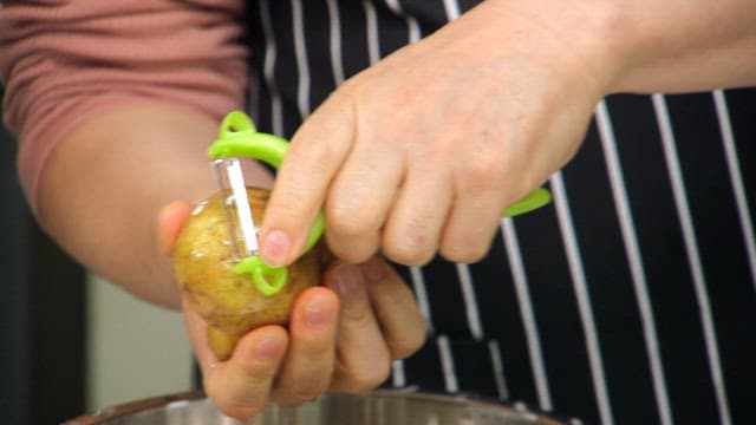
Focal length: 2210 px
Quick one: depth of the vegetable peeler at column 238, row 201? About 35.0 inches from the camera.
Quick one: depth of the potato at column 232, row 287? About 36.4 inches from the camera.
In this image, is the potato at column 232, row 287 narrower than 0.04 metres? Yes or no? No.
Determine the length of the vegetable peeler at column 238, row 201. around 5.3 inches
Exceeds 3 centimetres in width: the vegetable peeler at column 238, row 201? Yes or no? Yes.
